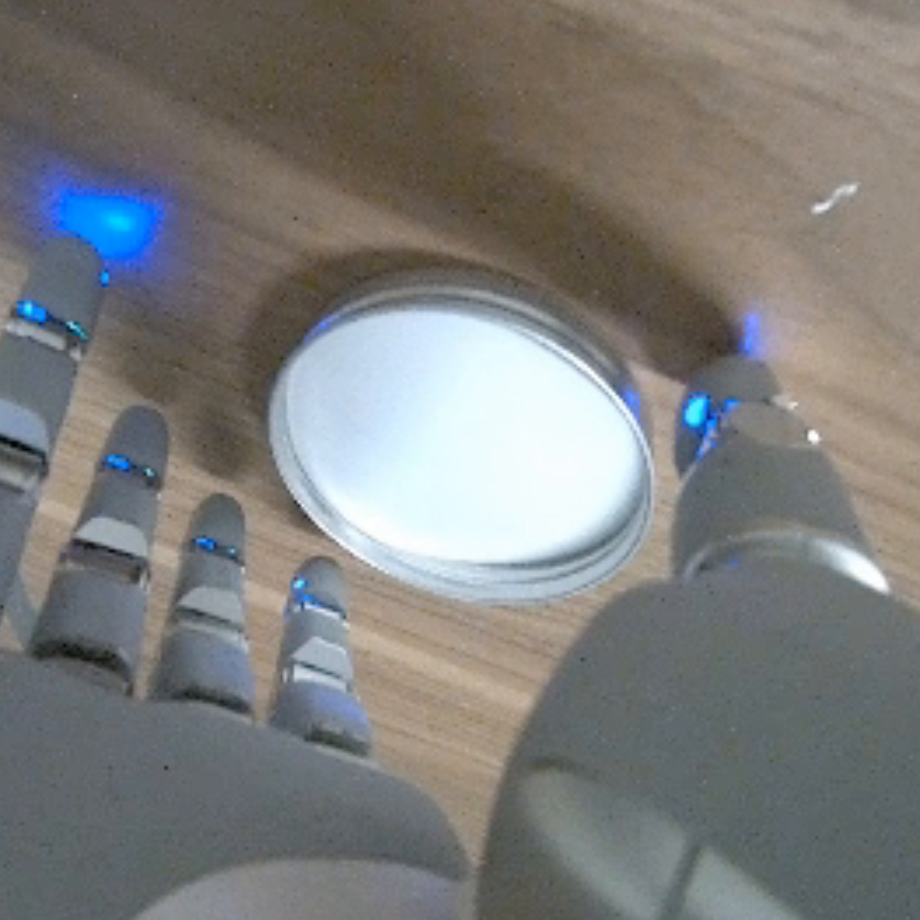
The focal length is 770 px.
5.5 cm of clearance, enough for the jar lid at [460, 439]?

No

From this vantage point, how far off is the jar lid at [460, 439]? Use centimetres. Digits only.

16.2

